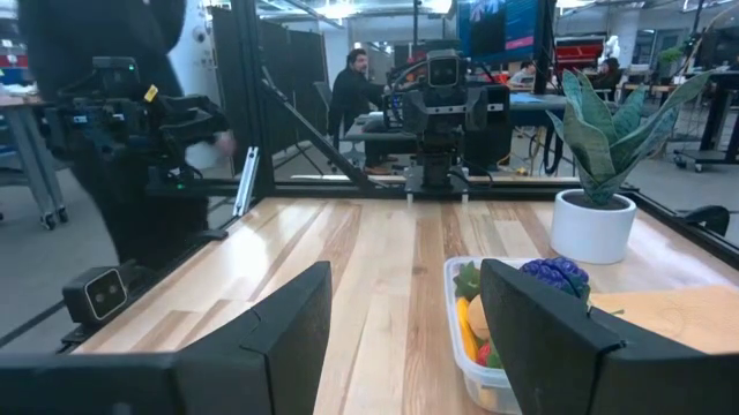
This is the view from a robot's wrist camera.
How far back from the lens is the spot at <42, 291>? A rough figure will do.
approximately 2.1 m
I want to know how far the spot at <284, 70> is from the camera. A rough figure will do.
approximately 4.9 m
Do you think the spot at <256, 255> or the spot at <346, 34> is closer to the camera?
the spot at <256, 255>
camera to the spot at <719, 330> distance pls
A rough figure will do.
approximately 0.3 m
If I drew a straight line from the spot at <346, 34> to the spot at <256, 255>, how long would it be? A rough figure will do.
approximately 5.1 m
